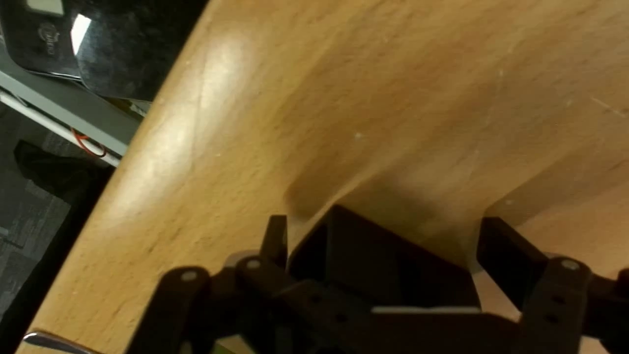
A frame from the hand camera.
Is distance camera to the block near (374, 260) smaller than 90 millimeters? no
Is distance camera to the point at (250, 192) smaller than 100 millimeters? no
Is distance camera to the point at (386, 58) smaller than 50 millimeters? no
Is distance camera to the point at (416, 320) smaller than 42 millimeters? no
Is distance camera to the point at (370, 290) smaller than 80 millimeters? no
